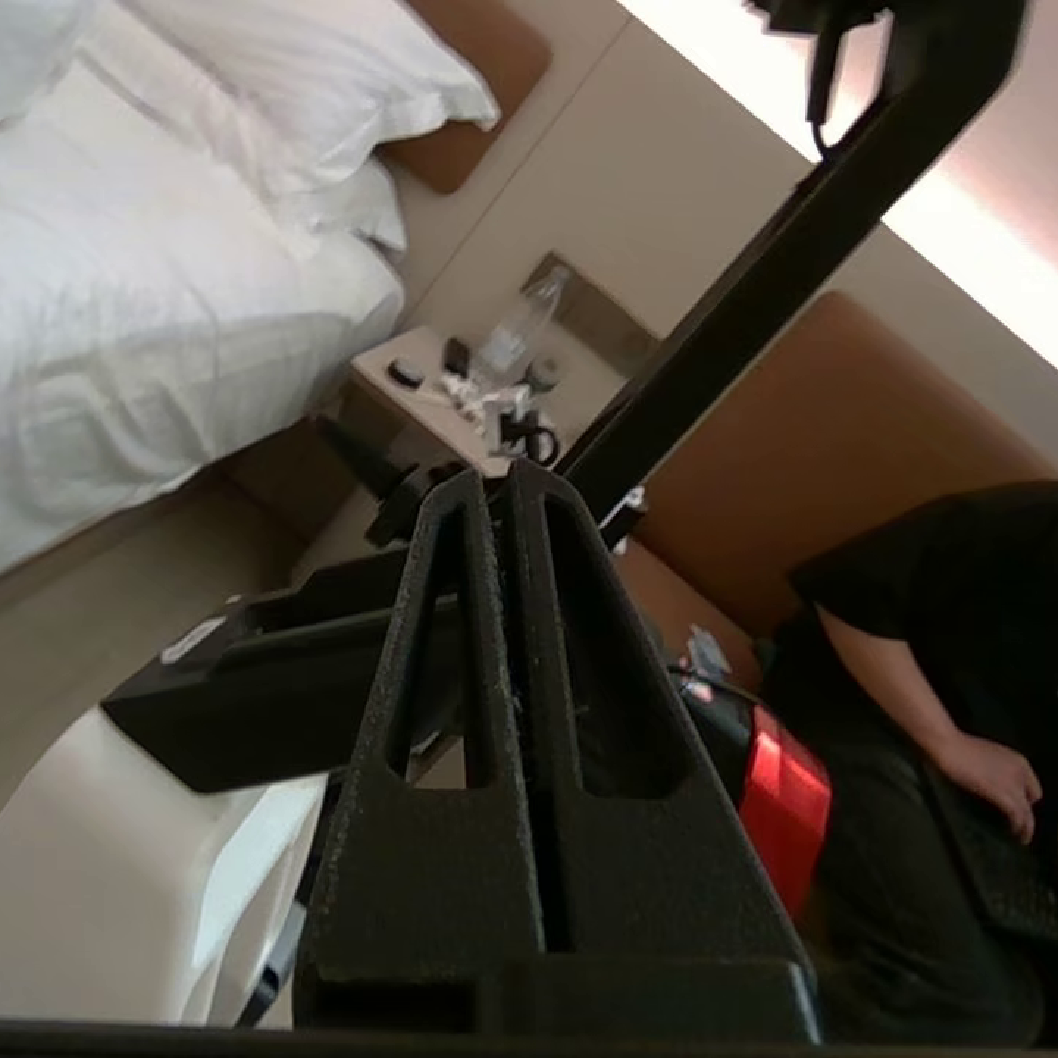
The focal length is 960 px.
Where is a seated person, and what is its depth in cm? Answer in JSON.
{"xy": [1027, 692], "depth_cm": 120.9}
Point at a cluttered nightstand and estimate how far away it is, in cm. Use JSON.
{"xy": [431, 390], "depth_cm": 148.3}
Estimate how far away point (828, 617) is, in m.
1.291
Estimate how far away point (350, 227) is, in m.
1.497
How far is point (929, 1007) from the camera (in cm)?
101.7
